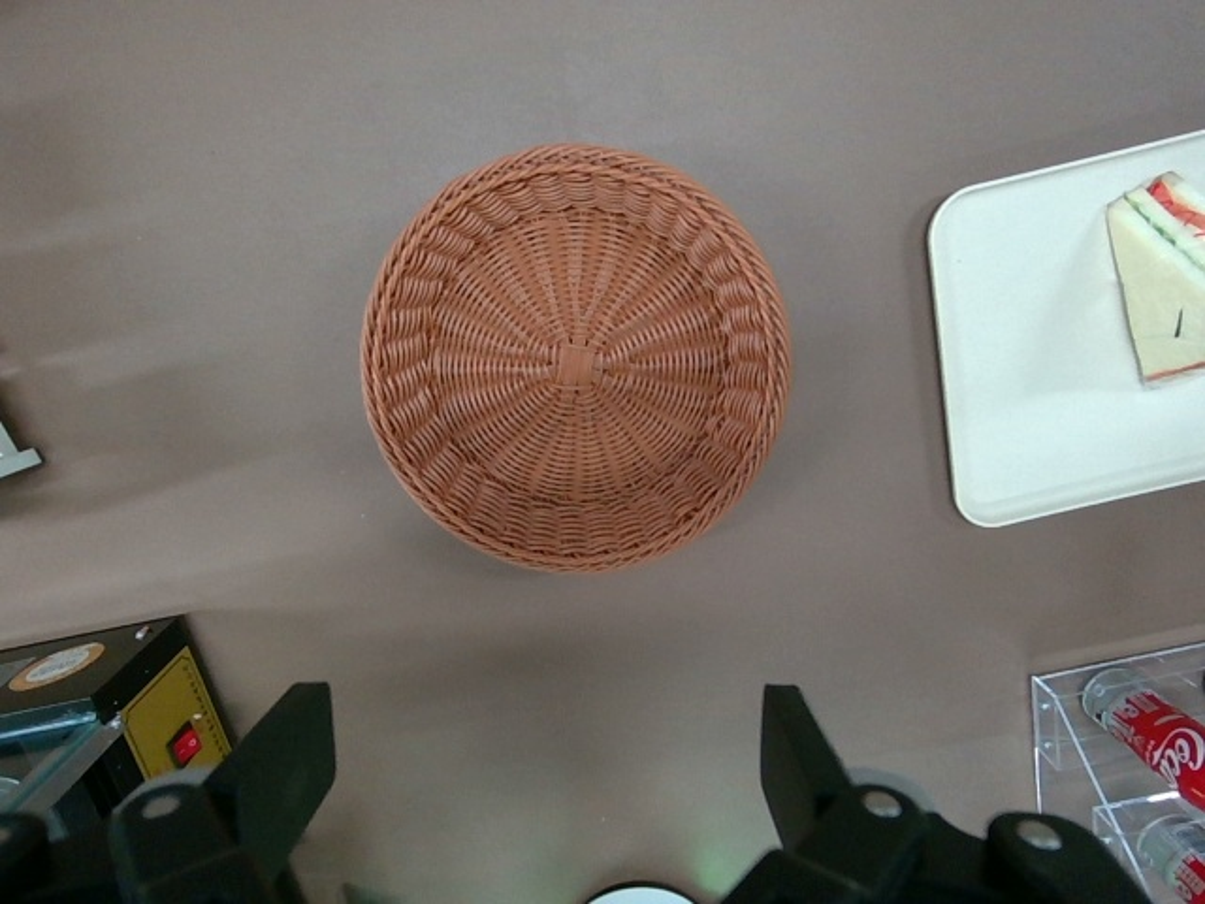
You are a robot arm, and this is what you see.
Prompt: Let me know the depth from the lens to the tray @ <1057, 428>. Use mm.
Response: 573 millimetres.

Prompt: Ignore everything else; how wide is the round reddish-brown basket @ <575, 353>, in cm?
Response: 28.8 centimetres.

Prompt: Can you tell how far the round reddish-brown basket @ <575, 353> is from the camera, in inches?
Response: 21.0 inches.

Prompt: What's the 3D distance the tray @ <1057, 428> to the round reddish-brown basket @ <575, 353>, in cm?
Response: 38.4 centimetres.

